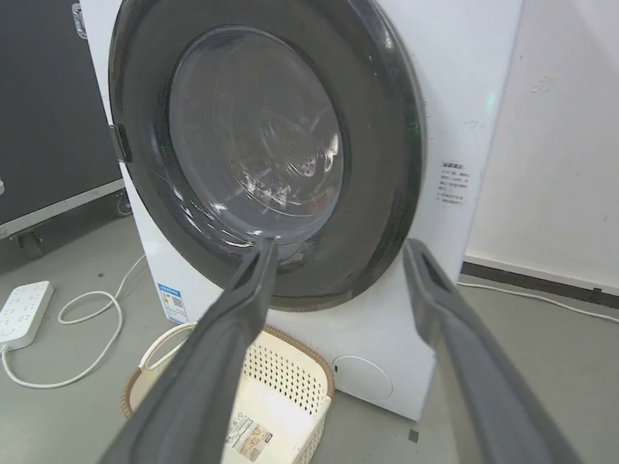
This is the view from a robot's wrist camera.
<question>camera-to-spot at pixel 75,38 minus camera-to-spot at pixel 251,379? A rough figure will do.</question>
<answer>By about 35 centimetres.</answer>
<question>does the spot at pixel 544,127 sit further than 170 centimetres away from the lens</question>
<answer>no</answer>
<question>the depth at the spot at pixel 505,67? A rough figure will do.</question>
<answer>Estimated at 27 centimetres.</answer>
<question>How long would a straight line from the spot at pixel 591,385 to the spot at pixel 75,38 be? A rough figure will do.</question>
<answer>169 centimetres or so.</answer>
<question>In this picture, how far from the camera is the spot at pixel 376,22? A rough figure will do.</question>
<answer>That's 28 centimetres.</answer>
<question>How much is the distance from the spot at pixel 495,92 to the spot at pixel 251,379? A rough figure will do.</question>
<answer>They're about 65 centimetres apart.</answer>
